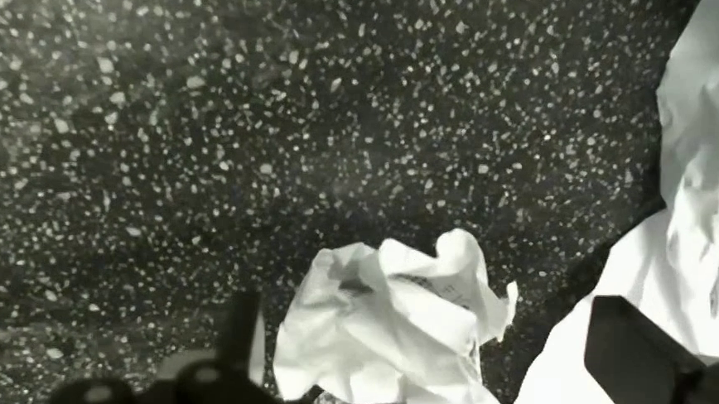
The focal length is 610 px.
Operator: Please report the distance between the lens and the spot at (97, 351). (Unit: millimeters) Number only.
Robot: 209
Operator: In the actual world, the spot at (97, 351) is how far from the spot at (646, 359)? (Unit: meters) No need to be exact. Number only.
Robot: 0.17
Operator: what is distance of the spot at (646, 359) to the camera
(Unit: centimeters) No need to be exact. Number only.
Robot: 14
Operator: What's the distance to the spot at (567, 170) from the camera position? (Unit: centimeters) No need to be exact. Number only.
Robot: 20
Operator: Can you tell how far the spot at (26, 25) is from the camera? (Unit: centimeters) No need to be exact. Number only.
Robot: 15
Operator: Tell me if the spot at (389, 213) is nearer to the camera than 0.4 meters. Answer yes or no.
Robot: yes
